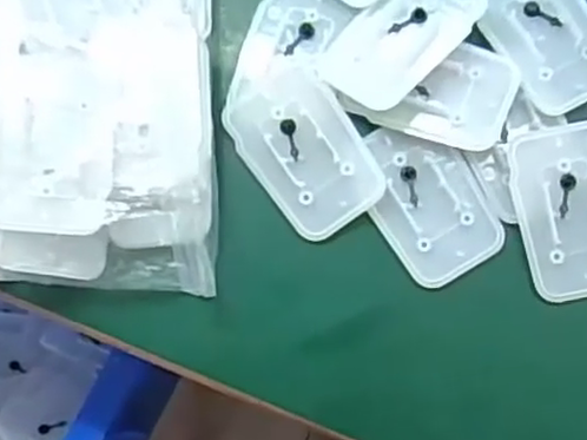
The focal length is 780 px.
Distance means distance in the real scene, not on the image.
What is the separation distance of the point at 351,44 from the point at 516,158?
84 millimetres

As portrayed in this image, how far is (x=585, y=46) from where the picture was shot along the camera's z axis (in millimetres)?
319

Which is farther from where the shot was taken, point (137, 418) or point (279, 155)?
point (137, 418)

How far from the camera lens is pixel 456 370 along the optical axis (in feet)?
1.018

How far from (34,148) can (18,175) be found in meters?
0.013

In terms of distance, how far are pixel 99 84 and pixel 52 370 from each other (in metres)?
0.277

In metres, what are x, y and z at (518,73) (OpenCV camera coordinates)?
(0.092, -0.060, 0.316)

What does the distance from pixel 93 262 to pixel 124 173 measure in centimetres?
4.0

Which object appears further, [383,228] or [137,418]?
[137,418]

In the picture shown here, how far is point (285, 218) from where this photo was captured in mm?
325

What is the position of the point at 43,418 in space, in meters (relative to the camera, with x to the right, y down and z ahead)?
(-0.161, 0.129, 0.513)

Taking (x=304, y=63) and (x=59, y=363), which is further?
(x=59, y=363)

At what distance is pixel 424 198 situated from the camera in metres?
0.319

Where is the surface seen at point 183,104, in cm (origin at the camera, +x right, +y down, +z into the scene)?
(-4.3, -4.6, 32.4)

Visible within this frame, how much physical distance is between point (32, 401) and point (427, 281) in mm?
320

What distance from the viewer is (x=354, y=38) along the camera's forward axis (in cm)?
33.1

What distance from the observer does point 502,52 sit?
1.055 ft

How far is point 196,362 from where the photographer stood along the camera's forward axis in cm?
32.7

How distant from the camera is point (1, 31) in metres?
0.327

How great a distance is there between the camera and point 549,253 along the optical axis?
306 mm

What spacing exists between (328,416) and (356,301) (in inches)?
1.92
